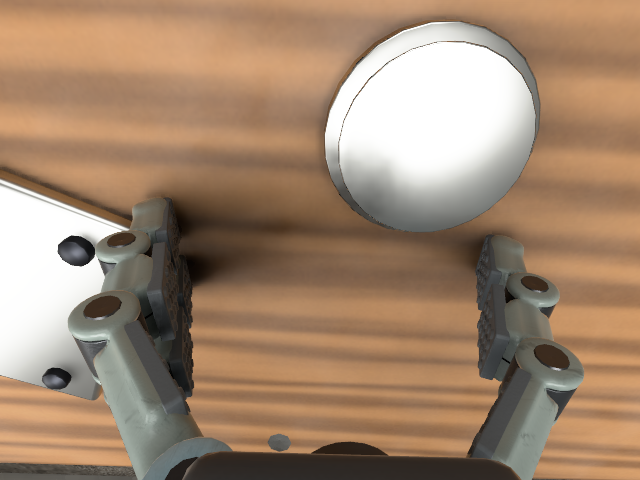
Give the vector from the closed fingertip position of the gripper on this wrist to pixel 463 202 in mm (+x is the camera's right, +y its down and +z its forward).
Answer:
(43, -16, -27)

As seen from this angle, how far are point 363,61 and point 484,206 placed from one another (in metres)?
0.060

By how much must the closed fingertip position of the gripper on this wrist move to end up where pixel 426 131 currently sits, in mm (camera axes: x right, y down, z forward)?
(27, -36, -39)

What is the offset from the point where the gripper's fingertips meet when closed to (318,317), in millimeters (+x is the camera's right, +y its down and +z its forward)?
(-5, 32, 21)

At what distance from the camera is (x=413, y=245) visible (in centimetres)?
14.4

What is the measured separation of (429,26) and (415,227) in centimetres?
6.0

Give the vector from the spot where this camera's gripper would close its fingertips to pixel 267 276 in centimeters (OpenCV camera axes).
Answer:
(-2.7, 1.2, 0.8)

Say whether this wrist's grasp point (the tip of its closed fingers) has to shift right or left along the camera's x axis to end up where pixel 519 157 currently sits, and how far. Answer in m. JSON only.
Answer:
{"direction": "right", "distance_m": 0.057}

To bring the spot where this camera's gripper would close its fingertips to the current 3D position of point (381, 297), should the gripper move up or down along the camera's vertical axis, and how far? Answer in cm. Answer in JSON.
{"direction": "down", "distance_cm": 2.1}

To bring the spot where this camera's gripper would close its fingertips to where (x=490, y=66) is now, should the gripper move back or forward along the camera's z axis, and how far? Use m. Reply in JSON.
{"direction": "back", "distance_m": 0.049}

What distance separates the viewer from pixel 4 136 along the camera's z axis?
124mm

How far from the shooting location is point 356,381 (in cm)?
19.1

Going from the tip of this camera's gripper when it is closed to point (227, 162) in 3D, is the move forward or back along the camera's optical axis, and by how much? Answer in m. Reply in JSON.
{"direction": "back", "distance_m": 0.019}

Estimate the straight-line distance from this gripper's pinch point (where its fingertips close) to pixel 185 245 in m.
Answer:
0.059

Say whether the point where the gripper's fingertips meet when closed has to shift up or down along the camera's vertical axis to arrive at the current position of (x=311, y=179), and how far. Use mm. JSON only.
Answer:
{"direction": "up", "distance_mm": 26}

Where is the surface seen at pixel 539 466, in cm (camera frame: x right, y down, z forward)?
(14.3, 14.7, 23.5)

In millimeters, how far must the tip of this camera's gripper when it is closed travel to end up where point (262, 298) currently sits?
40

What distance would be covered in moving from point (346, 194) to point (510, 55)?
0.203 feet

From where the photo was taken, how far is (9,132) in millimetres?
123

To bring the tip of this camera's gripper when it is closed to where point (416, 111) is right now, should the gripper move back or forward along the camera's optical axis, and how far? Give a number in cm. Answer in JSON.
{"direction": "back", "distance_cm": 4.2}
